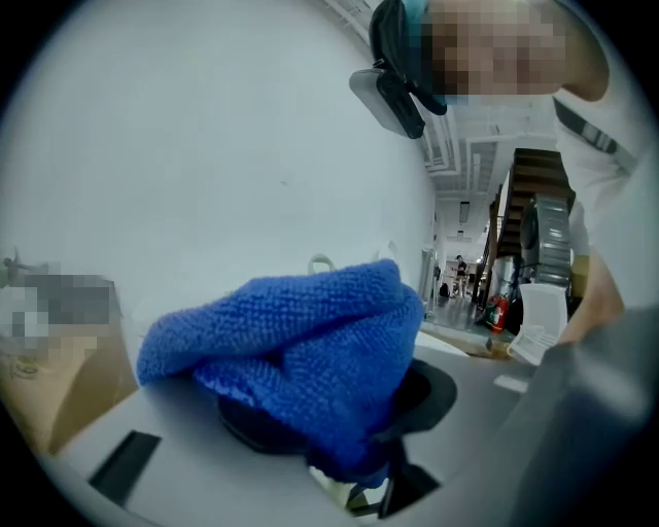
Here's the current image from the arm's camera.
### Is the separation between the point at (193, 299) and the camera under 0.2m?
Nope.

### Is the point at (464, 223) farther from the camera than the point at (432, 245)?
Yep.

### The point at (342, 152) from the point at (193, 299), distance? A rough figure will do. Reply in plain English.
A straight line from the point at (342, 152) to the point at (193, 299) would be 0.8m long.

